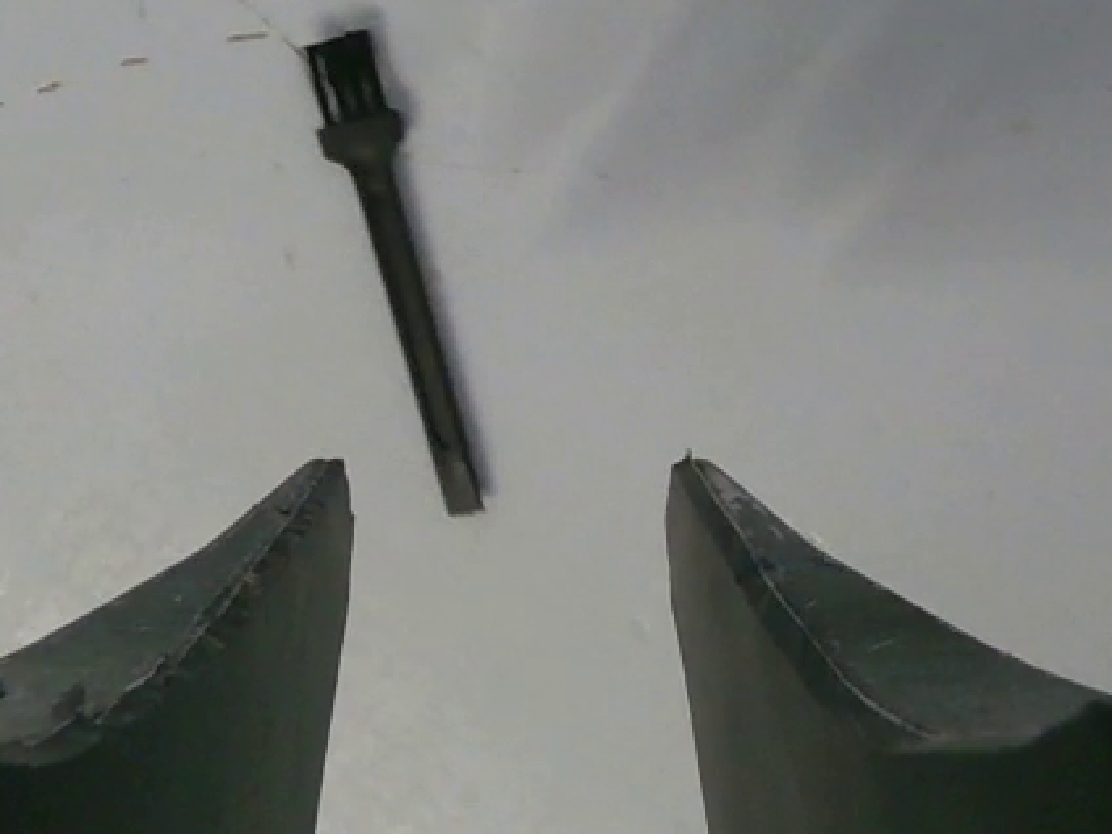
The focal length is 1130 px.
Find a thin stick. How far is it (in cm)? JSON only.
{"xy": [402, 279], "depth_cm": 18.0}
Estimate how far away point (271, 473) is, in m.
0.20
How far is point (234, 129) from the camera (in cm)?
17.8
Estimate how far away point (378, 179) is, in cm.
17.6
